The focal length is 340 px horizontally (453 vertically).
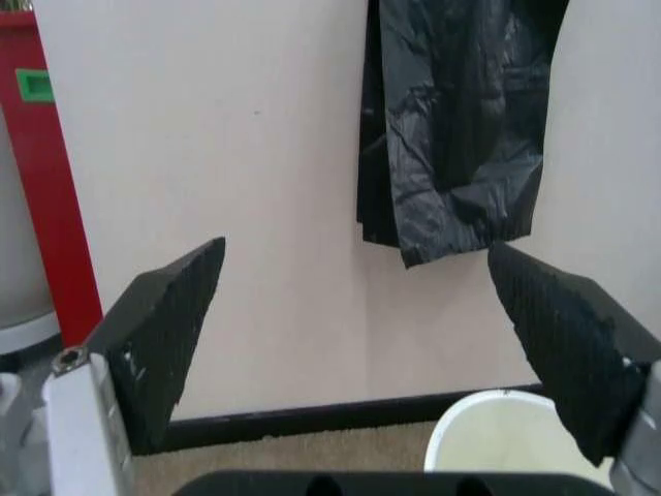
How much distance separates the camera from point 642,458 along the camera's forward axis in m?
0.071

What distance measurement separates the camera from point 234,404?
666 millimetres

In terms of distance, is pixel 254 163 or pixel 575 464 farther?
pixel 254 163

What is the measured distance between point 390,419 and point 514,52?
0.564 m

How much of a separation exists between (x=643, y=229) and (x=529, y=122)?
0.374 m

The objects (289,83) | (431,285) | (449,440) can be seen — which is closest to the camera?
(449,440)

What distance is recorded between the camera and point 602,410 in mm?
77

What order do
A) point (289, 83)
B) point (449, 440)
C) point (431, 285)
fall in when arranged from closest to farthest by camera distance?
point (449, 440), point (289, 83), point (431, 285)

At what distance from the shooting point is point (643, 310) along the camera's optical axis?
730 mm

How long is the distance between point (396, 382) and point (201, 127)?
1.719 ft

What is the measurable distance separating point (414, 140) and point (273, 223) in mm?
250

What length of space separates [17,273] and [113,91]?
49.4 cm

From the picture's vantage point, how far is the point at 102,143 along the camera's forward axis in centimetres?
47.9

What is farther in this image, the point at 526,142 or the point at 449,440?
the point at 526,142

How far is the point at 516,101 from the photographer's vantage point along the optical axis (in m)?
0.492

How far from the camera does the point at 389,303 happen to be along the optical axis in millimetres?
636

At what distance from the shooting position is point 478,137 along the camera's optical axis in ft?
1.562

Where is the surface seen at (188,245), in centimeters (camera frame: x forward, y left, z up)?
(54.5, 23.3, 0.9)

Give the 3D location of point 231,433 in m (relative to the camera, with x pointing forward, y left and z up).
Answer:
(0.677, 0.201, -0.277)

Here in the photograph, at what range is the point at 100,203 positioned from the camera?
50.6 centimetres

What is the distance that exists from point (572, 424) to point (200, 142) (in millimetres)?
510

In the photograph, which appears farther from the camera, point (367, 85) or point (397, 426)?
point (397, 426)

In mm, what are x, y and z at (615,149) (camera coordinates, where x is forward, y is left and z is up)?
(593, -511, 139)
